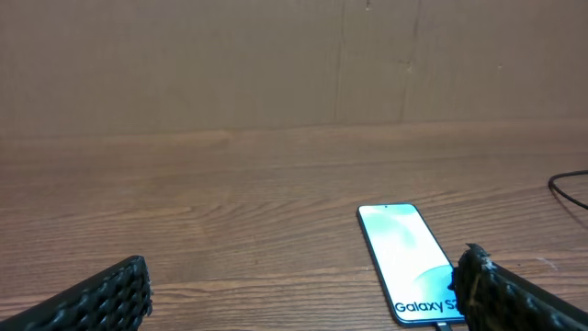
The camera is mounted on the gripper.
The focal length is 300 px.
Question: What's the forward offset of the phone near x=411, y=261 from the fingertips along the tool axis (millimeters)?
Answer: About 159 mm.

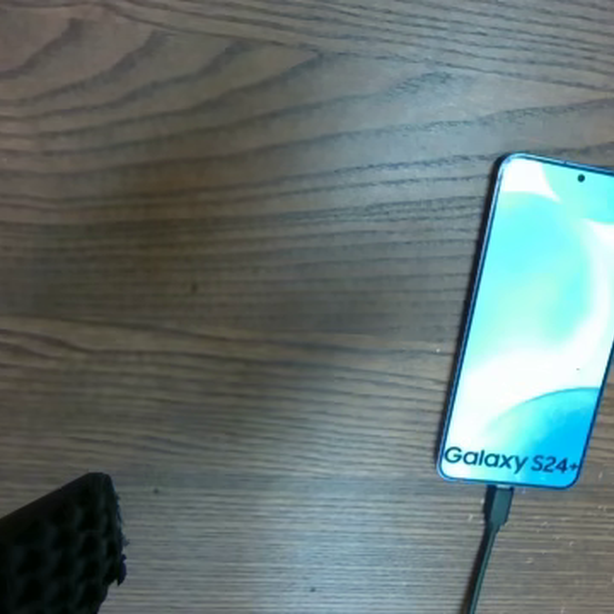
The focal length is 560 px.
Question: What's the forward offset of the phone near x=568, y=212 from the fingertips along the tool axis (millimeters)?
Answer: About 170 mm.

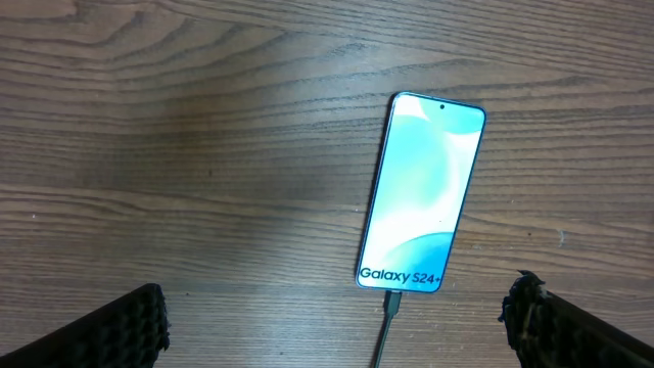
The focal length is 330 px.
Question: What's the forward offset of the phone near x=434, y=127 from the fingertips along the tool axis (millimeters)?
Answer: About 170 mm.

